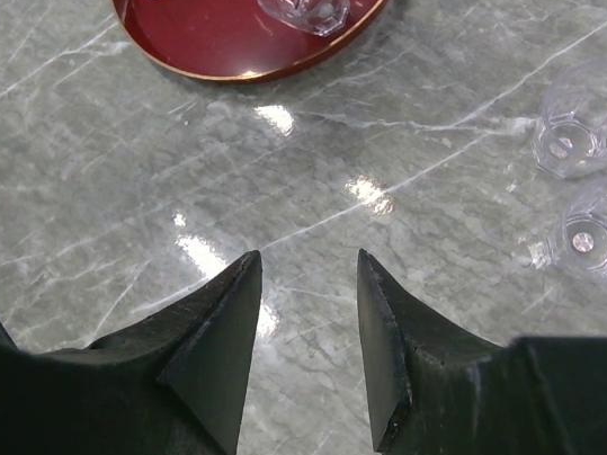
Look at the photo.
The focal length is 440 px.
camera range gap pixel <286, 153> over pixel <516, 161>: 5.0 cm
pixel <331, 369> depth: 33.7 cm
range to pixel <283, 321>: 35.3 cm
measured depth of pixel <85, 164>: 42.9 cm
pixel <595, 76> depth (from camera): 31.8 cm
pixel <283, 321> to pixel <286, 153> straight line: 13.8 cm
